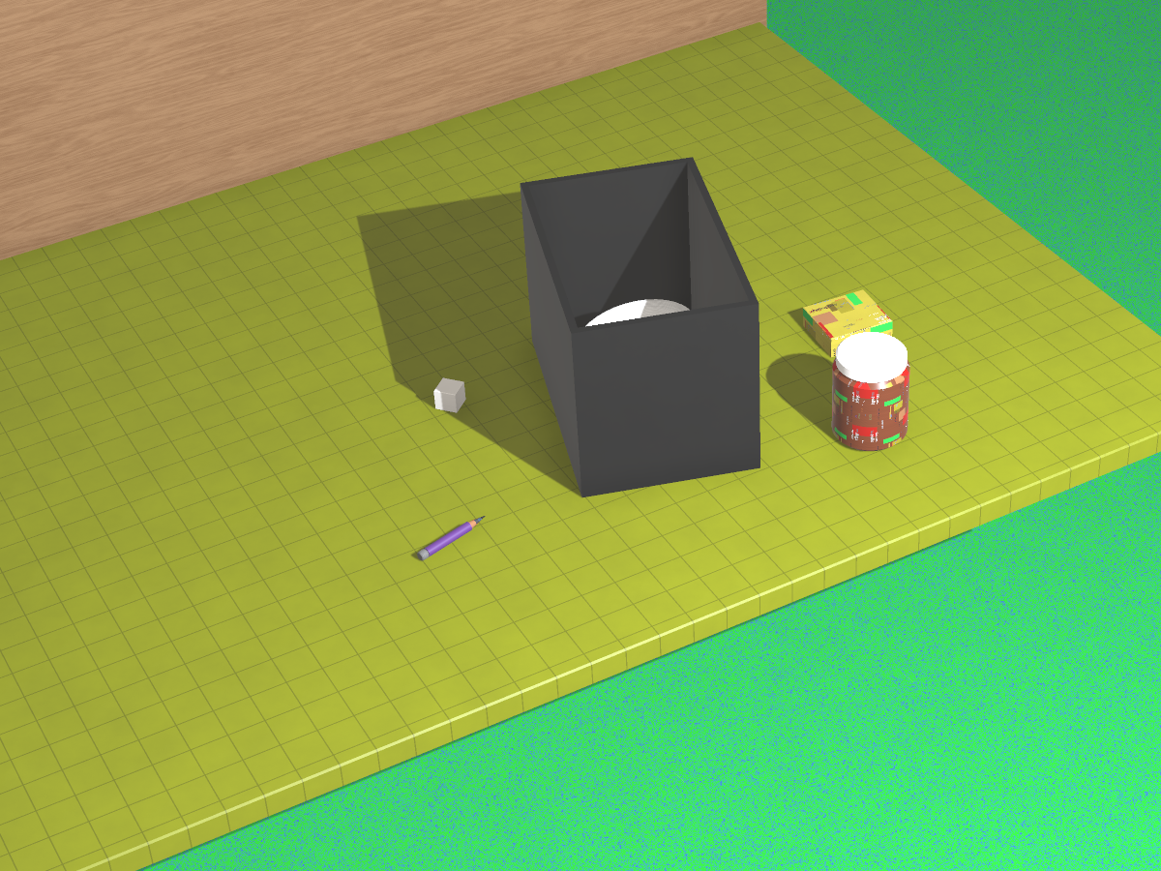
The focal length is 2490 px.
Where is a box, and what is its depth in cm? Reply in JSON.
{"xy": [845, 319], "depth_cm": 289.2}
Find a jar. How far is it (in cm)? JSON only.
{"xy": [870, 391], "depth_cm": 268.3}
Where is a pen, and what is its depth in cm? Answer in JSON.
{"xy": [447, 539], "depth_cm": 264.6}
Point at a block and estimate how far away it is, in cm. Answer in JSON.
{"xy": [449, 395], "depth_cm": 282.1}
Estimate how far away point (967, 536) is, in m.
3.804
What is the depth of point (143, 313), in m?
3.024
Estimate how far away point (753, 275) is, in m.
3.021
